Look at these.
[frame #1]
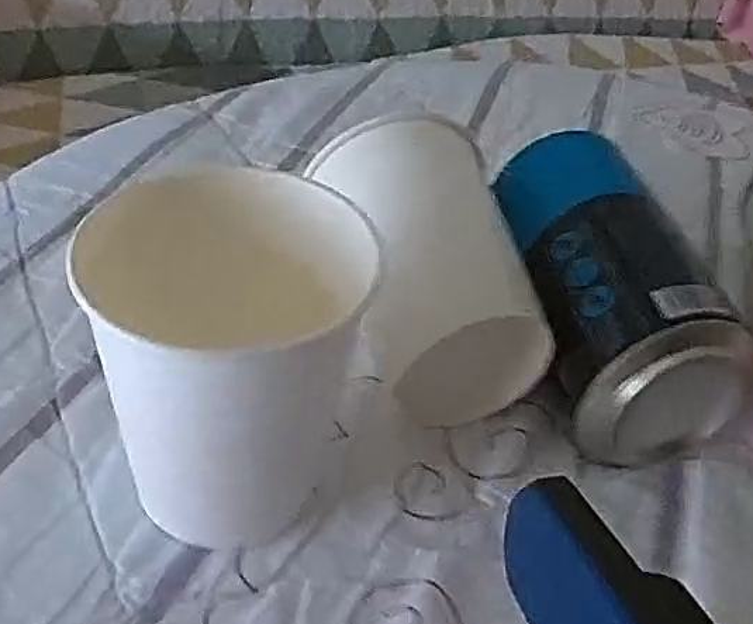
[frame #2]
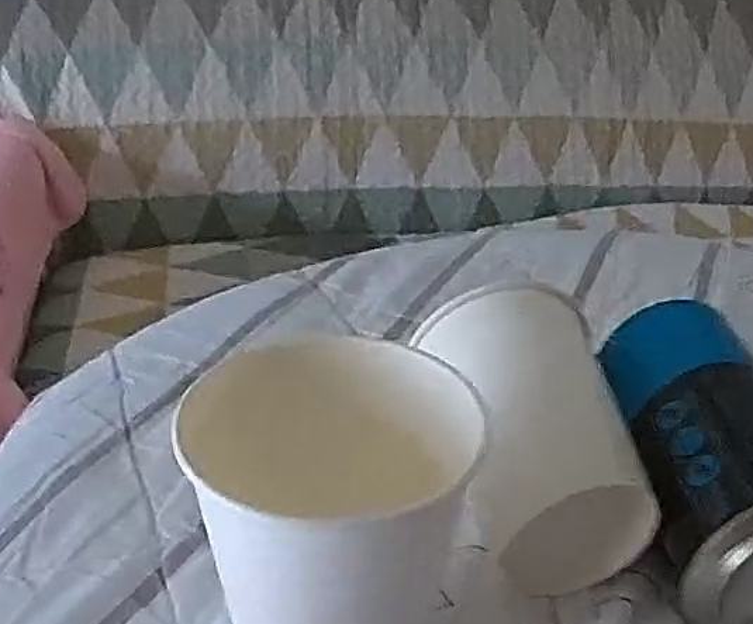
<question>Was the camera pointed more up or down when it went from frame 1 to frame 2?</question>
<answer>up</answer>
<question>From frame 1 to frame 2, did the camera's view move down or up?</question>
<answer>up</answer>
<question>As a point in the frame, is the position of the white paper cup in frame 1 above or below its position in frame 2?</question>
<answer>above</answer>
